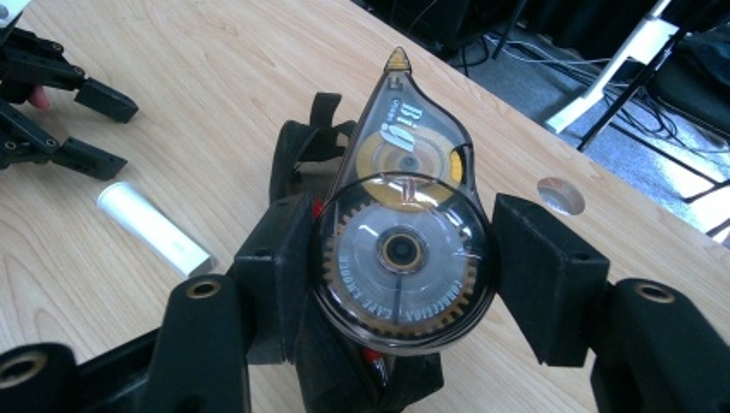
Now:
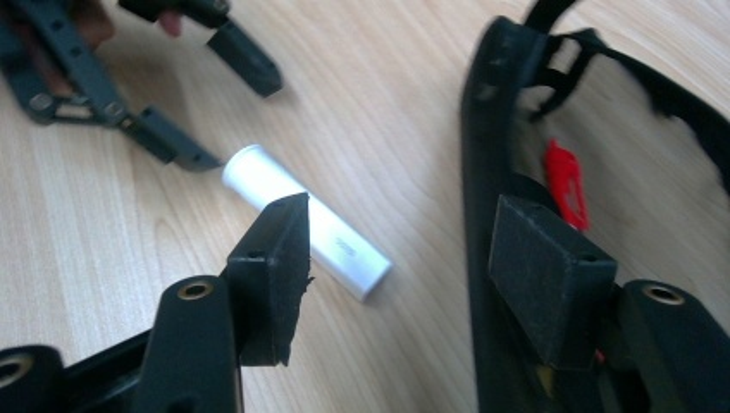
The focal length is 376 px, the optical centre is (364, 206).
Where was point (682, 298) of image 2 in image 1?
on the gripper
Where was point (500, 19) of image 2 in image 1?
[290, 122]
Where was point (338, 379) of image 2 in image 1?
hidden
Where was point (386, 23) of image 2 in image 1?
[224, 122]
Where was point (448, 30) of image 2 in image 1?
[273, 121]
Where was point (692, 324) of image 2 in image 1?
on the gripper
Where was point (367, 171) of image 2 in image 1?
[216, 238]
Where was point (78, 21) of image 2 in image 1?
moved
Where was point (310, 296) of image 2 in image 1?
hidden
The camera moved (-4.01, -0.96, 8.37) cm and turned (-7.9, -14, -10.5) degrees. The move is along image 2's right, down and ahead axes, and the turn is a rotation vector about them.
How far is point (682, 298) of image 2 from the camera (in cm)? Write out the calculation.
In image 1: it moves with the camera, so can't triangulate
Depth ≈ 6.4 cm
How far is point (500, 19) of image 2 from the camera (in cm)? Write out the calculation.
In image 1: (290, 122)
Lens distortion: small
With the camera's turn undone = (290, 122) rotated by (7.9, 14, 10.5) degrees = (403, 63)
Parallax in x = 403 - 500 = -97 px
Pixels from centre = 403 - 364 = 39 px
Depth = (focal length · move right - pixels from centre · move ahead) / parallax = (376 · (-4.01) - 39 · 8.37) / (-97) = (-1507.76 - 326.43) / (-97) = -1834.19 / (-97) = 18.9 cm
